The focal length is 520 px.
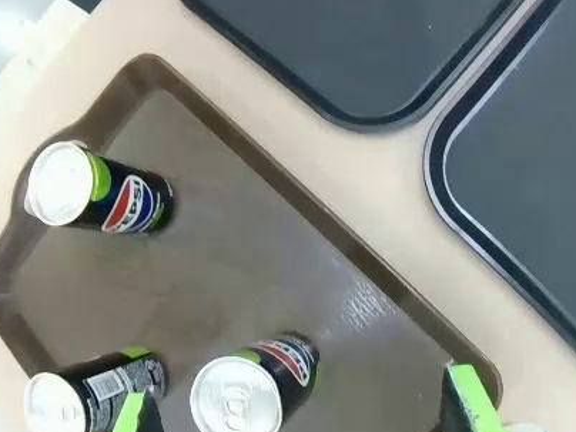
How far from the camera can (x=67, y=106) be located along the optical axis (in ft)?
1.447

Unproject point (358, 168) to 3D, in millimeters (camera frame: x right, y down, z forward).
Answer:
(52, -34, 375)

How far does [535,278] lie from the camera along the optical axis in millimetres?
338

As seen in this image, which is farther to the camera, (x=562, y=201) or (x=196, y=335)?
(x=196, y=335)

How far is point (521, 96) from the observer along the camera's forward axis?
35.0 cm

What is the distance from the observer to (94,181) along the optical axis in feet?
0.964

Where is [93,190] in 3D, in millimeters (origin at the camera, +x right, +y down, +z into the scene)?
(-115, -16, 292)

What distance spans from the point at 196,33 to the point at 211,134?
0.305 ft

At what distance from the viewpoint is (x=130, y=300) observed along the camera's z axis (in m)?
0.409

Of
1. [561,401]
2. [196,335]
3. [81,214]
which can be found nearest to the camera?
[81,214]

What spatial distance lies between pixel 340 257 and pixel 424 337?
0.084 m

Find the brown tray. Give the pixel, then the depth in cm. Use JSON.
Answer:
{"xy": [245, 254], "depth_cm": 38.9}

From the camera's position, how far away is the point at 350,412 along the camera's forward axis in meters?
0.361

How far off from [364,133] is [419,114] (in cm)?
4.3

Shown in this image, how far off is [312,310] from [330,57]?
0.191 meters

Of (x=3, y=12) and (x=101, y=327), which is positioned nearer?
(x=101, y=327)

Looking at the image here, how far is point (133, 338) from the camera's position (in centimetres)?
40.6

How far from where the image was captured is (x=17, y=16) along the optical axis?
4.113ft
